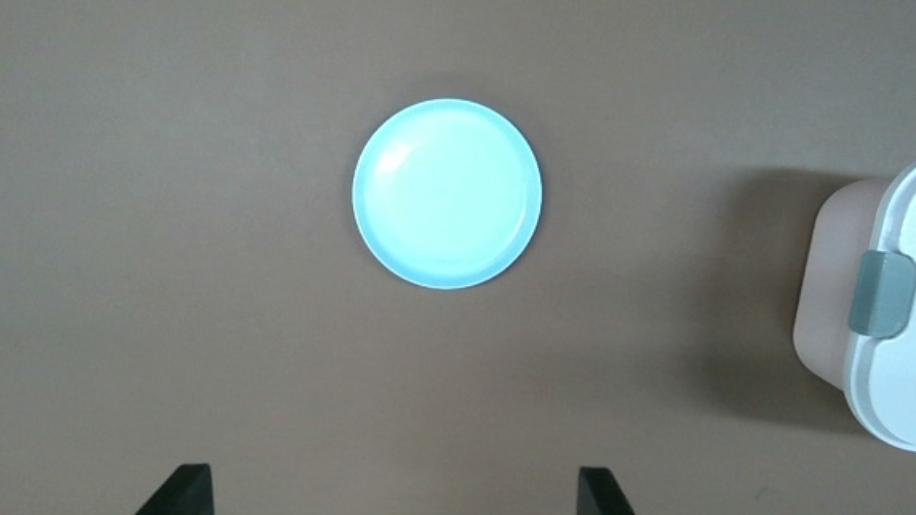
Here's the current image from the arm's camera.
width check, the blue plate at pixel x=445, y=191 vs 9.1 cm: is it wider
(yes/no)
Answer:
Yes
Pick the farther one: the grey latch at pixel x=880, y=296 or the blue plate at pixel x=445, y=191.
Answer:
The blue plate sits farther back.
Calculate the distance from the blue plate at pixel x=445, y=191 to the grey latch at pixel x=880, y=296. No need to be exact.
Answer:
About 37 cm.
